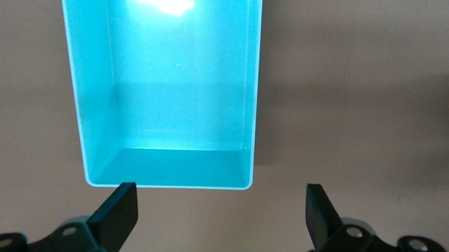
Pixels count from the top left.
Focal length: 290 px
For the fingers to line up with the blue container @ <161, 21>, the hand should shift 11 cm left.
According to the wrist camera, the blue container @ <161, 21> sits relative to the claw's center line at 15 cm up.
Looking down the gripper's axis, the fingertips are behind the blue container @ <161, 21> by 30 cm.
